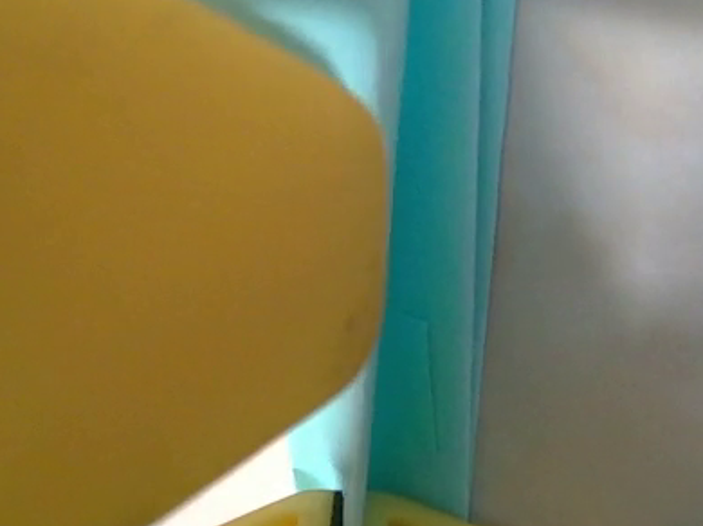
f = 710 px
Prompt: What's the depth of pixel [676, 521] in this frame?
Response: 6.7 cm

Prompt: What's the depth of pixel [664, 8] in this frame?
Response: 6.1 cm

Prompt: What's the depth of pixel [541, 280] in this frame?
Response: 7.3 cm

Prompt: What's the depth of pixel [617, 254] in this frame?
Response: 6.7 cm

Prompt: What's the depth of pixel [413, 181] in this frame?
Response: 8.3 cm

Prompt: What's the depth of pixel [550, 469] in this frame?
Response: 7.6 cm

